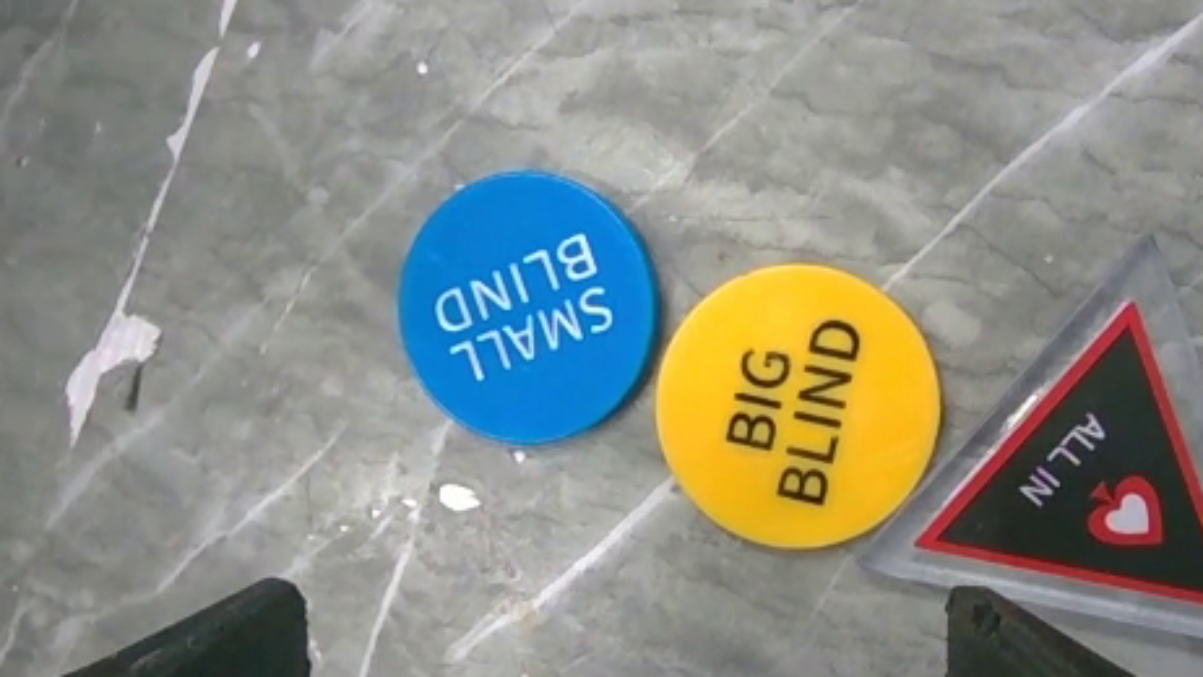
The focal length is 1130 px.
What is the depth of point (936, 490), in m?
0.20
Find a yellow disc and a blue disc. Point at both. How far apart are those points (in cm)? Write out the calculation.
Yellow disc: pixel (800, 391), depth ≈ 19.8 cm
Blue disc: pixel (524, 287), depth ≈ 20.8 cm
Offset across the image ≈ 5.3 cm
Depth offset = 20.8 - 19.8 = 1.0 cm
Distance = √(offset across the image² + depth offset²) = √(5.3² + 1.0²) = 5.4 cm
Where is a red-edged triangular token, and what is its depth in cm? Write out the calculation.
Location: (1084, 516)
Opposite edges: (1078, 610), (1152, 242)
Size in pixels = √((1152 - 1078)² + (610 - 242)²) = 375 px
Actual size ≈ 6.2 cm
Depth = focal length · actual size / size in pixels = 1130 · 6.2 / 375 = 18.7 cm
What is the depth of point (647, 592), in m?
0.21
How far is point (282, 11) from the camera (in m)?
0.22
